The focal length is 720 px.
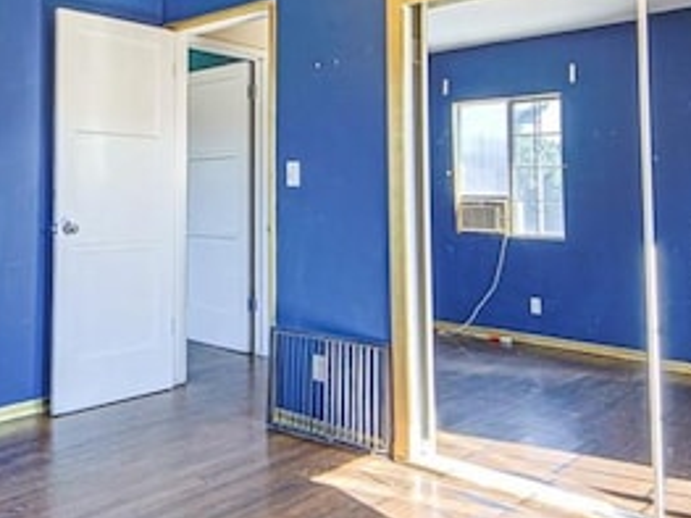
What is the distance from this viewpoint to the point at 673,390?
15.1 feet

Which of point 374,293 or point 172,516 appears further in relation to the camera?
point 374,293

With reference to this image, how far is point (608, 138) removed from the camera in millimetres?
4639

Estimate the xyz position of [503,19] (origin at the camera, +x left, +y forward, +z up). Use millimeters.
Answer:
(-868, 4134, 1368)

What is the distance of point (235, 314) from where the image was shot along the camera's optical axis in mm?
5426

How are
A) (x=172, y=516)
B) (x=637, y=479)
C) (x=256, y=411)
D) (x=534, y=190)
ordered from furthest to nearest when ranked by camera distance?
(x=534, y=190)
(x=256, y=411)
(x=637, y=479)
(x=172, y=516)

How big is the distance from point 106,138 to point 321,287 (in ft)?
4.89

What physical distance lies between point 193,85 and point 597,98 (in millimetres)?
2827

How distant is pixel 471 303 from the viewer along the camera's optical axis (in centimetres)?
524

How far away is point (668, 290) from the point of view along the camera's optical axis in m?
4.42

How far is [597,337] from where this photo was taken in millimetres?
5200

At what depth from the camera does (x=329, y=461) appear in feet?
11.4

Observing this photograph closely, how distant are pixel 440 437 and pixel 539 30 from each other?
2.37 metres

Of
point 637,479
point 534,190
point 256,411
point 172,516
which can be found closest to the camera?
point 172,516

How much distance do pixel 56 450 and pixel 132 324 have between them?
3.22 ft

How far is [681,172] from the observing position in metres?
4.36

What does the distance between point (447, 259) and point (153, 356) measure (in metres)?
1.86

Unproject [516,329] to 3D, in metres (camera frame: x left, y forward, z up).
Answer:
(-1.12, 5.46, -0.44)

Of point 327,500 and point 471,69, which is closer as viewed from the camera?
point 327,500

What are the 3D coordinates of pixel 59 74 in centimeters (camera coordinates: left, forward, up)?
(157, 362, 100)

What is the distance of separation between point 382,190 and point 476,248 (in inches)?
64.1

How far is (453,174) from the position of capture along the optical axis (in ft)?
15.1

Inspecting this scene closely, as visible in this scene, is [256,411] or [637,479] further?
[256,411]
